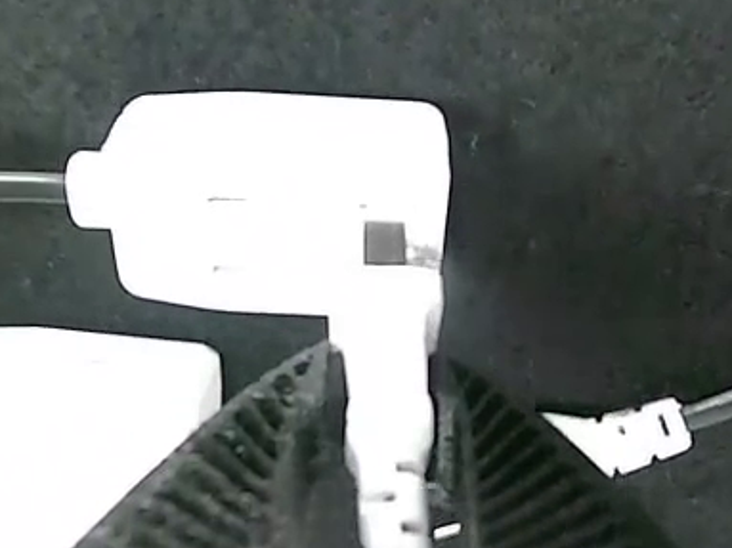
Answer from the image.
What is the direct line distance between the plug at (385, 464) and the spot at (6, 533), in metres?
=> 0.083
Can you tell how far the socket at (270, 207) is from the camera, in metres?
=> 0.132
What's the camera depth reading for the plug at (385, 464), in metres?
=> 0.121
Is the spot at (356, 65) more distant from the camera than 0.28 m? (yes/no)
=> no
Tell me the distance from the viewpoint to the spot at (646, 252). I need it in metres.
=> 0.142
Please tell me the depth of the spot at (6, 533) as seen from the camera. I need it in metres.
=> 0.164
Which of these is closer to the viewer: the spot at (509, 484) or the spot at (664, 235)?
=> spot at (509, 484)
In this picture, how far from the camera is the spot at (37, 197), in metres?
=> 0.147
